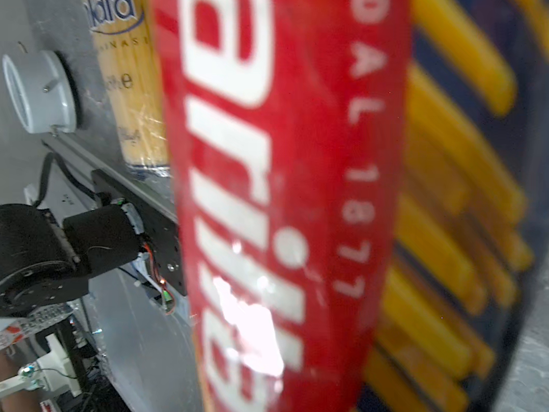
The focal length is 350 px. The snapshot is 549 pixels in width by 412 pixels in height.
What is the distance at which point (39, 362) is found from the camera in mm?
1185

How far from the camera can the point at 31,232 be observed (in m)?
0.332

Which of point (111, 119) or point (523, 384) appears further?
point (111, 119)

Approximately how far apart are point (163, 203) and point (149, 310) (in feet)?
0.613

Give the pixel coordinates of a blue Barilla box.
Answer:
[278,178]

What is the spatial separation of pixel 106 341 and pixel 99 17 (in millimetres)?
645

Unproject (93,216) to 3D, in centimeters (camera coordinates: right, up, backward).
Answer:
(-18.1, -1.1, -38.7)

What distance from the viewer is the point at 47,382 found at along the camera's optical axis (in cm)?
117.7

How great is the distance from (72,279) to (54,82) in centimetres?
21.7

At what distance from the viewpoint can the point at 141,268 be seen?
1.485 feet

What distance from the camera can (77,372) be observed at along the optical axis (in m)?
1.181

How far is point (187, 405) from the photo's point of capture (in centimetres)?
49.9

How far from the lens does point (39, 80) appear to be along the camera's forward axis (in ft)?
1.391

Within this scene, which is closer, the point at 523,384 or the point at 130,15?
the point at 523,384

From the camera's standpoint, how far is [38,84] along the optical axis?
0.423m

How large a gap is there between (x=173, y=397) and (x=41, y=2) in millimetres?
502

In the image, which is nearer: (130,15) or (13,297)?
(130,15)

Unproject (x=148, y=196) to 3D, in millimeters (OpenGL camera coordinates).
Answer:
(-129, 8, -391)
